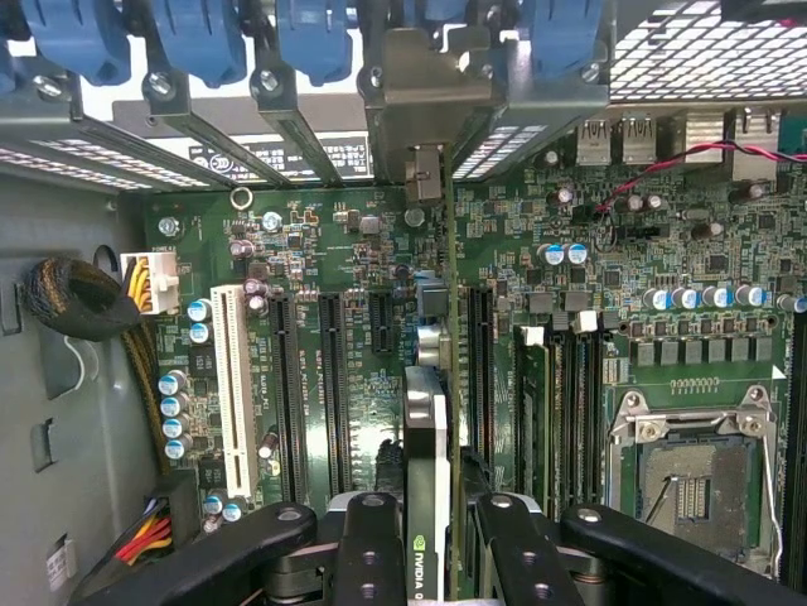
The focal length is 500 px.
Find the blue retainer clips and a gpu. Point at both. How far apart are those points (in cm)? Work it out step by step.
Blue retainer clips: at (314, 32), depth: about 8.0 cm
Gpu: at (426, 417), depth: about 13.2 cm
Offset across the image: about 7.7 cm
Depth offset = 13.2 - 8.0 = 5.2 cm
Distance = sqrt(offset across the image^2 + depth offset^2) = sqrt(7.7^2 + 5.2^2) = 9.3 cm
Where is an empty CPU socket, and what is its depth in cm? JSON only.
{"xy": [687, 479], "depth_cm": 22.0}
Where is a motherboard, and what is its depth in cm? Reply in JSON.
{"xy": [341, 241], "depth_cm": 20.5}
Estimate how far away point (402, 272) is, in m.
0.207
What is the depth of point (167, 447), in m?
0.204
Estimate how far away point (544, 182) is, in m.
0.204
